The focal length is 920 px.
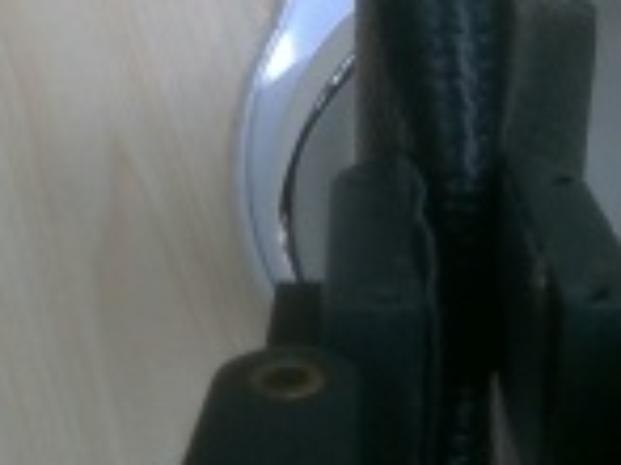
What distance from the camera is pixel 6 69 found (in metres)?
0.269

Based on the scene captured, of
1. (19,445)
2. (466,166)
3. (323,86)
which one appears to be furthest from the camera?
(19,445)

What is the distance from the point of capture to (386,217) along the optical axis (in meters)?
0.090

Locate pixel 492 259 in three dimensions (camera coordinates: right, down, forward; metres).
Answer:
(0.020, 0.003, 0.098)

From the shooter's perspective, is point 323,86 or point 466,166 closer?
point 466,166

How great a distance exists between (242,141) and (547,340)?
8.01 inches

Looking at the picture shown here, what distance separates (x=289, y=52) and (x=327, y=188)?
7.5 centimetres

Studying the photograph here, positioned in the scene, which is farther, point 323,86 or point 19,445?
point 19,445

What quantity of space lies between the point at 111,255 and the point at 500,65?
0.632 ft

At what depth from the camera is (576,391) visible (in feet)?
0.247

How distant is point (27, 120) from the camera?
0.887 ft

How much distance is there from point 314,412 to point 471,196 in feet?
0.131

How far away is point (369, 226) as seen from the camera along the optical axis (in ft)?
0.291

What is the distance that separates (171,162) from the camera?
279 mm

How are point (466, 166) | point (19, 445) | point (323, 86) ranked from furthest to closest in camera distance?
1. point (19, 445)
2. point (323, 86)
3. point (466, 166)

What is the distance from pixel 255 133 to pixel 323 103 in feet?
0.227

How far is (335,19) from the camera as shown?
0.896 feet

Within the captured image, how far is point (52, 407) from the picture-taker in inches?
10.72

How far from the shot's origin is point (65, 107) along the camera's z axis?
27.3 centimetres

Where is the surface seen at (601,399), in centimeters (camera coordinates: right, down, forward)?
(2.4, 1.4, 7.5)

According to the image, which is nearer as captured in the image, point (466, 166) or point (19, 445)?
point (466, 166)

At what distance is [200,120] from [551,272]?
0.698 feet

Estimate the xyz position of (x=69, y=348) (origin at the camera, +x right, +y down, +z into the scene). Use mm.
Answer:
(-69, 33, 273)
